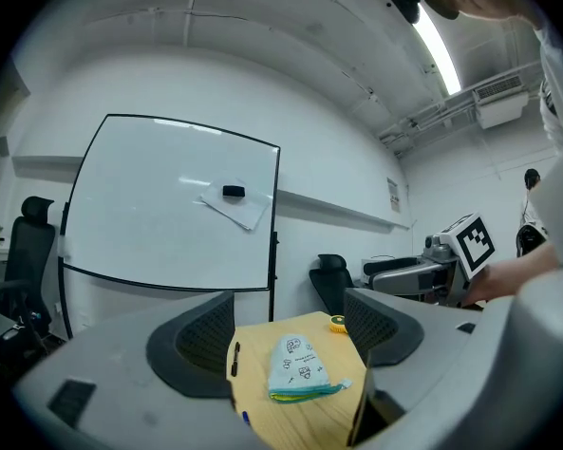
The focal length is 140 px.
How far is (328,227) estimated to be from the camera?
1369 mm

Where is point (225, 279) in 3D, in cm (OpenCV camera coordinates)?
(-27.4, 26.6, 65.6)

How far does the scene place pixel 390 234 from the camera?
1.944 metres

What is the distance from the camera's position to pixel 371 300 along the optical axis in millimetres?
64

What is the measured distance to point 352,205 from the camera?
1358mm

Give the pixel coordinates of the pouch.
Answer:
(297, 369)

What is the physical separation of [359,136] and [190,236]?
229.1 centimetres

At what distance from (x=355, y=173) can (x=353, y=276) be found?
1176mm

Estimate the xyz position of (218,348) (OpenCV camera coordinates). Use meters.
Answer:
(-0.035, 0.067, 0.061)

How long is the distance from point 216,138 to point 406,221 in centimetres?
297.8

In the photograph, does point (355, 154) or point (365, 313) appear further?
point (355, 154)

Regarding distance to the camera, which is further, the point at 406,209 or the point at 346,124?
the point at 406,209

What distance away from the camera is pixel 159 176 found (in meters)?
0.562

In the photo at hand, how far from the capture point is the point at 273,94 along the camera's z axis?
3.670 ft

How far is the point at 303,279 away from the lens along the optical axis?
1165mm

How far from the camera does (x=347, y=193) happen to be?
52.97 inches

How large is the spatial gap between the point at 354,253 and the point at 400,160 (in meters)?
2.610

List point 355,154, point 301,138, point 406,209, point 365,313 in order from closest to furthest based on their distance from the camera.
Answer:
point 365,313 → point 301,138 → point 355,154 → point 406,209
